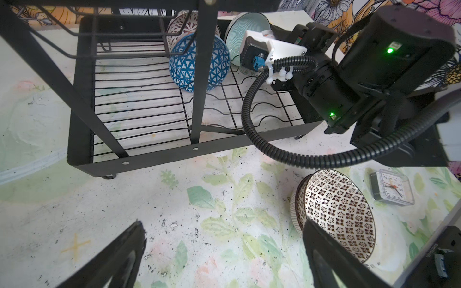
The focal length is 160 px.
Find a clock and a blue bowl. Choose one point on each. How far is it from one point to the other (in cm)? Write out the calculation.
Clock: at (391, 188), depth ≈ 33.3 cm
Blue bowl: at (181, 65), depth ≈ 30.5 cm
Gap in the image plane ≈ 48.1 cm
Depth gap = 33.3 - 30.5 = 2.8 cm
Distance = sqrt(gap in the image plane^2 + depth gap^2) = sqrt(48.1^2 + 2.8^2) = 48.2 cm
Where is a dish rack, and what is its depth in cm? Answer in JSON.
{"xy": [141, 123], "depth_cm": 30.3}
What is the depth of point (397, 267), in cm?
29.1
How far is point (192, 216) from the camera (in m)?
0.260
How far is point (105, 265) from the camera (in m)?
0.063
